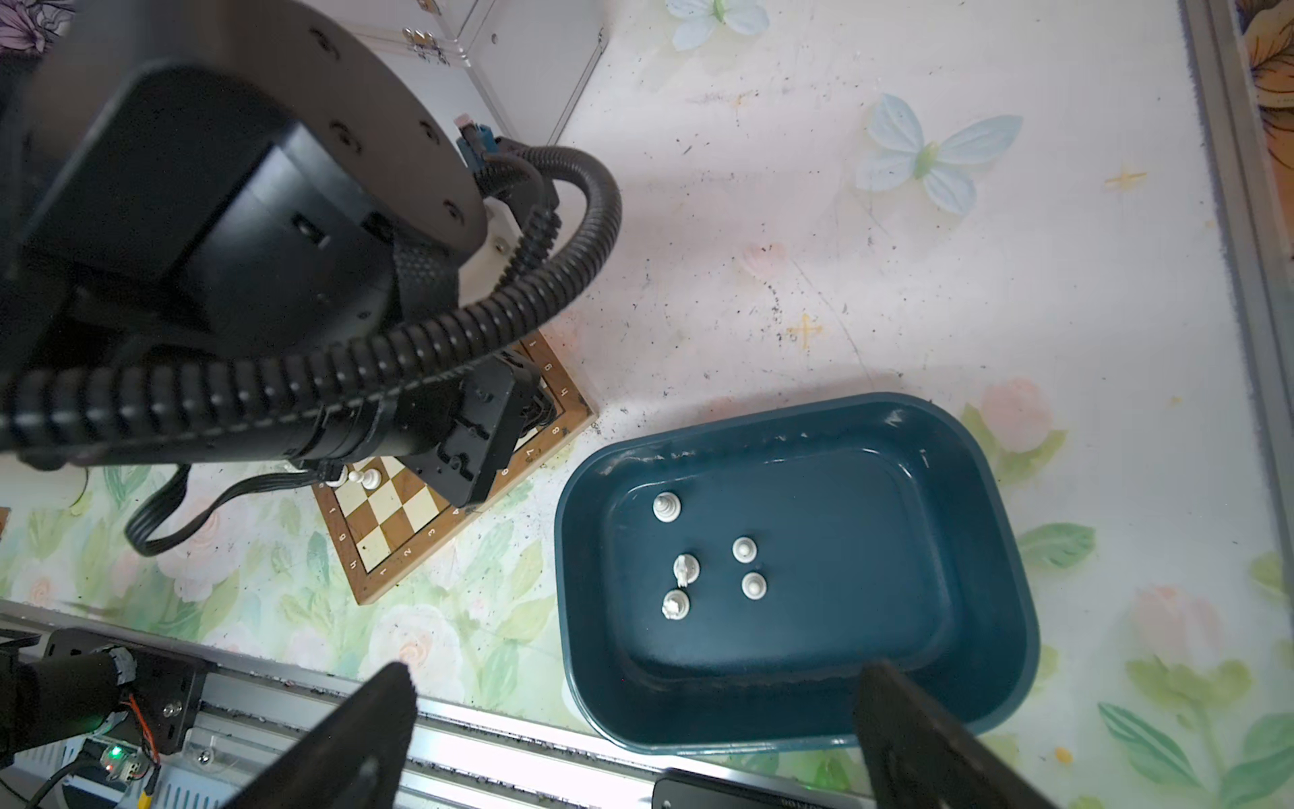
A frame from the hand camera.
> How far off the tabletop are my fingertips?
0.238 m
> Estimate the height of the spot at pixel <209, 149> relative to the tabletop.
0.290 m
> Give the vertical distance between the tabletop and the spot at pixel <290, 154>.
0.283 m
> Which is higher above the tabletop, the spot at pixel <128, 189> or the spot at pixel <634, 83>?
the spot at pixel <128, 189>
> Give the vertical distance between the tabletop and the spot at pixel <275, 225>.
0.277 m
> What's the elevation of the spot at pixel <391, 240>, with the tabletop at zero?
0.265 m
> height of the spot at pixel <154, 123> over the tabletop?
0.297 m
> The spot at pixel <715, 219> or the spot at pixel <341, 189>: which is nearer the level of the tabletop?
the spot at pixel <715, 219>
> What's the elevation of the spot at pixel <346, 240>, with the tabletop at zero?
0.270 m
